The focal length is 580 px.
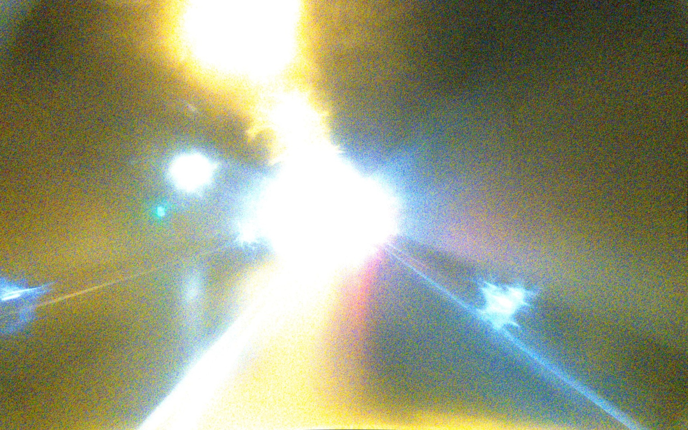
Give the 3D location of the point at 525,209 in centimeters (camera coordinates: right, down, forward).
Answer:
(371, -4, 1222)

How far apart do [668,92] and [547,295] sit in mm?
3709

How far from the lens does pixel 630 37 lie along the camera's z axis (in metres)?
7.41

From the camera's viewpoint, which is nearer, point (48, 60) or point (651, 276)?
point (651, 276)

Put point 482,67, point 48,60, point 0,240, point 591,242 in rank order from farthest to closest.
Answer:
point 482,67 > point 48,60 > point 0,240 > point 591,242

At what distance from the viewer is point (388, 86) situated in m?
17.5

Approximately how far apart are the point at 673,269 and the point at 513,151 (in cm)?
667

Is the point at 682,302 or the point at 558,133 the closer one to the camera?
the point at 682,302

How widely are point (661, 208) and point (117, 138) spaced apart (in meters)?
14.6

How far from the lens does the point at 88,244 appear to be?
15.1 m

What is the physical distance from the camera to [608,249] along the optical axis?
8.28 metres

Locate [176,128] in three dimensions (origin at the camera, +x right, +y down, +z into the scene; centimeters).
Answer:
(-653, -296, 2176)

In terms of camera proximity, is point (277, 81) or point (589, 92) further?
point (277, 81)

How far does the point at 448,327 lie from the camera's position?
751cm

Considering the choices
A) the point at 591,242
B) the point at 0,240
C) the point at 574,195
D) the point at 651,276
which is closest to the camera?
the point at 651,276

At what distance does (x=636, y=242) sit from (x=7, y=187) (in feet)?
36.3

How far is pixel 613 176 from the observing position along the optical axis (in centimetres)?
828

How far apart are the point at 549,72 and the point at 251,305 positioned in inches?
250

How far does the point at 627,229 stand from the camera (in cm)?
769

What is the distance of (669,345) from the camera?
19.0 ft

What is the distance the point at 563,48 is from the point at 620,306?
13.4 feet

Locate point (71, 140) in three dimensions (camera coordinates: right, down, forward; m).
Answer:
(-6.67, -1.62, 13.89)

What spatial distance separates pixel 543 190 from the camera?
10874 millimetres
